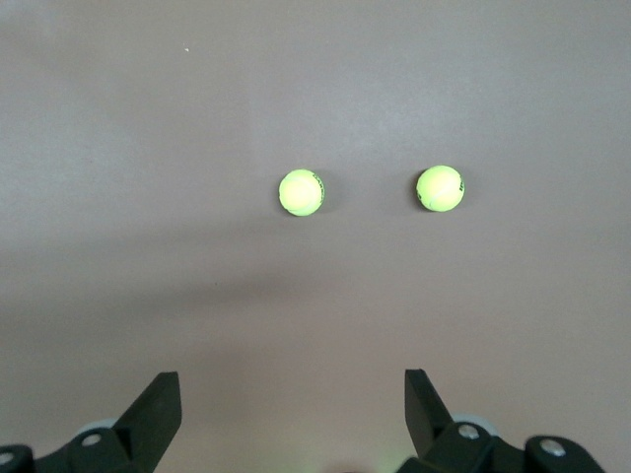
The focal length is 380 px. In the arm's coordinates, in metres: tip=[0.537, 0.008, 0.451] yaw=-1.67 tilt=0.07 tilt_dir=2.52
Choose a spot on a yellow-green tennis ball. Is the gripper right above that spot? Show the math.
Yellow-green tennis ball: pixel (441, 184)
Spot straight below the gripper: (318, 225)
Error right in the image ≈ 0.177 m
Error up in the image ≈ 0.066 m
Image right, in the arm's axes = (cos(yaw), sin(yaw)) = (cos(-1.67), sin(-1.67)) = (-0.099, -0.995)
Image up, in the arm's axes = (-sin(yaw), cos(yaw)) = (0.995, -0.099)
Move = error right × image right + error up × image up = 0.177 × (-0.099, -0.995) + 0.066 × (0.995, -0.099) = (0.048, -0.183) m
Target = tip + move = (0.537, 0.008) + (0.048, -0.183) = (0.585, -0.175) m
Distance to move = √(0.048² + (-0.183)²) = 0.189 m
Lined up (within 0.02 m)? 0.189 ≥ 0.02, so no
